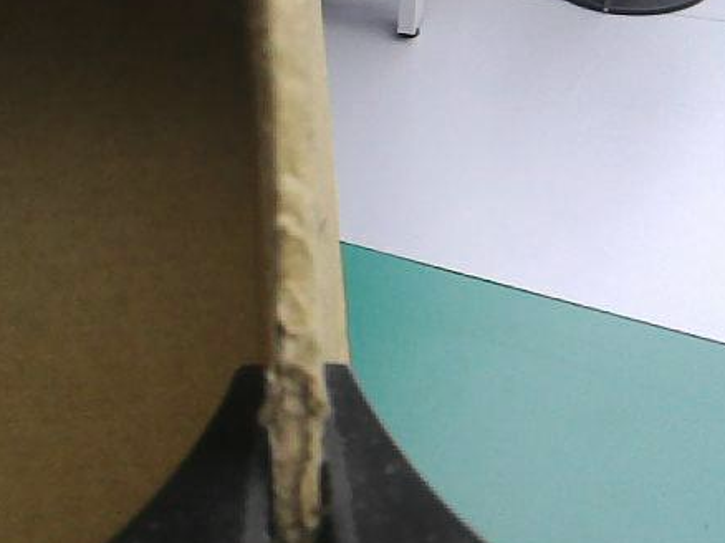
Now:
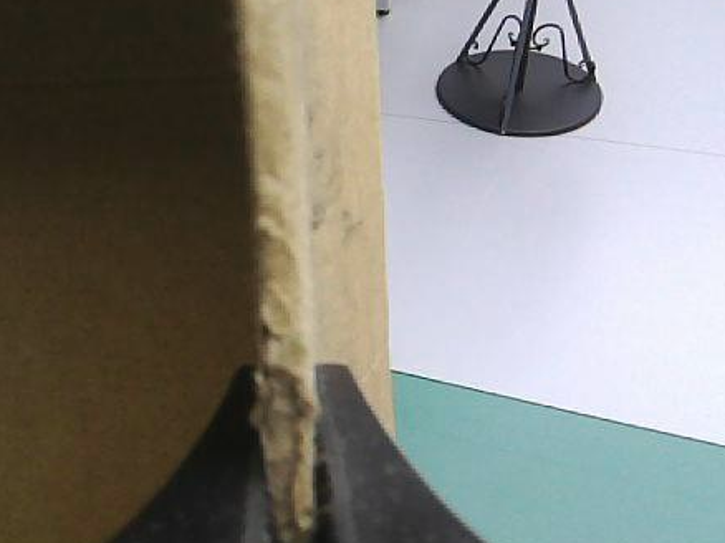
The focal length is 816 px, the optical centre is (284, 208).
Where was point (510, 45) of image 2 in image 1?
out of view
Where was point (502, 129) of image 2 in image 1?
[604, 7]
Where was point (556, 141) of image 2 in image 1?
[665, 21]
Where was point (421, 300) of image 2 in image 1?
[502, 190]
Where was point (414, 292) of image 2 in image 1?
[495, 181]
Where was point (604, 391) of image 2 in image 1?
[696, 293]
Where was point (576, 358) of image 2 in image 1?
[668, 257]
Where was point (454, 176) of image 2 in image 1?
[547, 57]
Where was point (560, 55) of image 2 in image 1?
out of view
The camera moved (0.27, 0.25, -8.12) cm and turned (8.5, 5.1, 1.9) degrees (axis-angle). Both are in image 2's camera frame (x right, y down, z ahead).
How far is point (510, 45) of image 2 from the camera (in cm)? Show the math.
Match in image 1: out of view, so can't triangulate
Estimated depth ≈ 285.8 cm
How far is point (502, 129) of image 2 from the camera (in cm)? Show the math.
Match in image 1: (604, 7)
Lens distortion: small
Corrected for the turn = (604, 7) rotated by (-8.5, -5.1, -1.9) degrees = (511, 127)
Shift in x = 511 - 502 = 9 px, too small to triangulate
Estimated depth ≈ 247.0 cm
